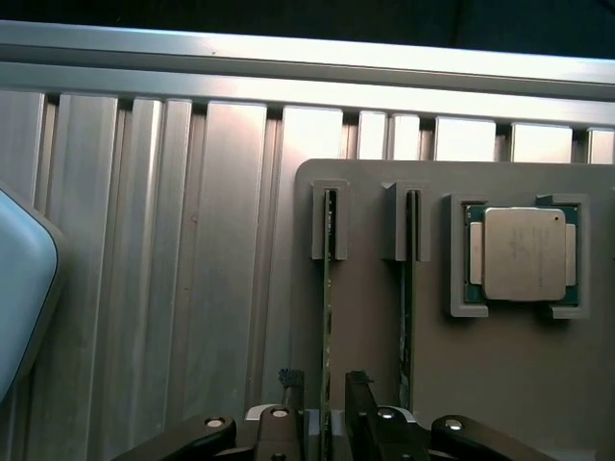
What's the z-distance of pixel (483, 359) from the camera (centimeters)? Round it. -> 18 cm
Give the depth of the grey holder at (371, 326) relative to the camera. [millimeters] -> 185 mm
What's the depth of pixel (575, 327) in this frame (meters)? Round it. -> 0.18 m
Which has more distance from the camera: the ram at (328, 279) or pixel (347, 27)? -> pixel (347, 27)
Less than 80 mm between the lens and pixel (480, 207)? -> no
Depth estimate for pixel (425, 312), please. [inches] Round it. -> 7 in
